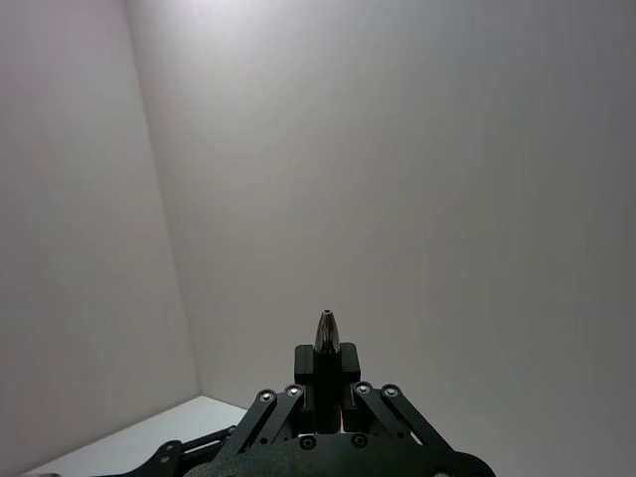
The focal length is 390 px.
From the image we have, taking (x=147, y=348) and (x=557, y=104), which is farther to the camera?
(x=147, y=348)

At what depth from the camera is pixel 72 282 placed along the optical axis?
823 millimetres

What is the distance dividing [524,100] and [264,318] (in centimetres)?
55.8

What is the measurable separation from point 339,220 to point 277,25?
314mm

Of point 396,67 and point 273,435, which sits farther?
point 396,67

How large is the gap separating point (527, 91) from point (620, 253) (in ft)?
0.556

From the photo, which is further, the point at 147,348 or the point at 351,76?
the point at 147,348

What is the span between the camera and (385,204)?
51.0 cm

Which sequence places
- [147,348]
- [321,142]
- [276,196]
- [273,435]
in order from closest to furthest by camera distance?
[273,435] < [321,142] < [276,196] < [147,348]

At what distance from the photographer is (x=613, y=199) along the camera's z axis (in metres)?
0.336

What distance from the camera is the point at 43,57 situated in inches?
31.83

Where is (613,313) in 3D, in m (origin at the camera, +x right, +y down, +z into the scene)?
(0.269, 0.067, 0.349)

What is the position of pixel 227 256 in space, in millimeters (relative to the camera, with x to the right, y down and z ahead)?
(-182, 37, 807)

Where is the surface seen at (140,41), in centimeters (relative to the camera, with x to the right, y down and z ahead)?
(-41.8, -47.2, 92.6)

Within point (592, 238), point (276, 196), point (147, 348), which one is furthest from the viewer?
point (147, 348)

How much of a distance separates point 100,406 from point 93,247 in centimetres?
34.7

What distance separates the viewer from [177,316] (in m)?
0.979

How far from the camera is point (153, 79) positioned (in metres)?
0.908

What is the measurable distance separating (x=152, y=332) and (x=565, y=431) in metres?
0.840

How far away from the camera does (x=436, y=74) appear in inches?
17.04

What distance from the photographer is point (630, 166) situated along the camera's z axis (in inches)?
12.78

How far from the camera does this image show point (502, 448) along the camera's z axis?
44.7cm

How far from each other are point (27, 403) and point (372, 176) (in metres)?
0.795
